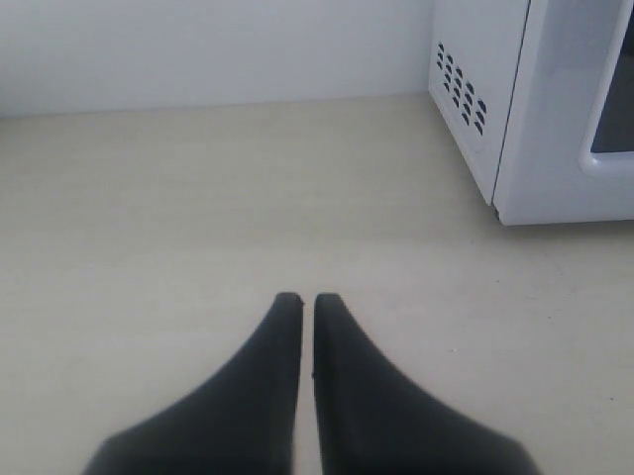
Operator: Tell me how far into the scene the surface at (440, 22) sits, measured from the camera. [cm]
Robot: Looks like 53.1cm.
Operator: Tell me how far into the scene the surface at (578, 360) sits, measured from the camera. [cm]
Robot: Looks like 30.0cm.
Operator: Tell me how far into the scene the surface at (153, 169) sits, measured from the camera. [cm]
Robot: Looks like 52.9cm.
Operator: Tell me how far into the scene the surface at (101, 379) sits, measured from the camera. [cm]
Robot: Looks like 31.5cm.
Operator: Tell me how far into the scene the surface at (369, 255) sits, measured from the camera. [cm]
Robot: Looks like 39.1cm.
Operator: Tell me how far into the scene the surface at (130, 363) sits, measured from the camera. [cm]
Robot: Looks like 32.3cm.
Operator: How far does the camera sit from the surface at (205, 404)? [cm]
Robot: Somewhere near 6.8cm.
